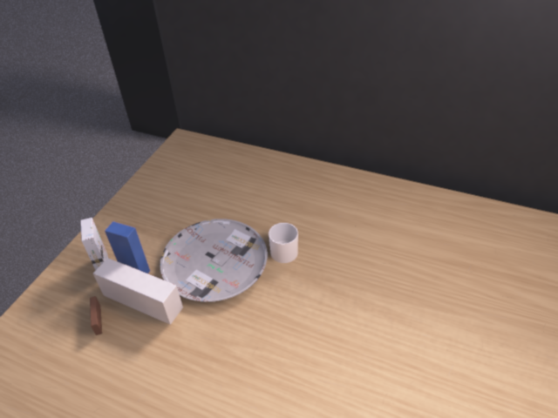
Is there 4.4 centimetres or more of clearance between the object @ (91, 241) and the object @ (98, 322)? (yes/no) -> Yes.
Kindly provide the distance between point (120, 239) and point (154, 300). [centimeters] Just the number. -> 13.5
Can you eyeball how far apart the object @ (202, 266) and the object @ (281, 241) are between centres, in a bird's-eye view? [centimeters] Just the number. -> 14.5
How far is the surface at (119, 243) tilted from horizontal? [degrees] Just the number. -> 90
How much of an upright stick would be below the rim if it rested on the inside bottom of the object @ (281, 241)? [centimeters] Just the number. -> 5.2
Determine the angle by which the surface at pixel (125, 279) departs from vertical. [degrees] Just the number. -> 90
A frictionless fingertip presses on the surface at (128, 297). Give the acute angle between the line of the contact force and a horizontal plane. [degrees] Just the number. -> 0
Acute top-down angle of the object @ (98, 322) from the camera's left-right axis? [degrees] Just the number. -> 73
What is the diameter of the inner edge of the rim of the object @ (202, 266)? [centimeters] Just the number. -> 20.9
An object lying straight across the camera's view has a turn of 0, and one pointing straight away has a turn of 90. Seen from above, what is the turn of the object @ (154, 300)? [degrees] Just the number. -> 26
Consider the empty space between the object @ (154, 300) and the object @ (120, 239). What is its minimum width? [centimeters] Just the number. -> 1.7
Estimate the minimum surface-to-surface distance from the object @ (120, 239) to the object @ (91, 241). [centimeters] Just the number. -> 2.6
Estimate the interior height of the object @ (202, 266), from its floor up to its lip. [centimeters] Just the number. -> 1.6
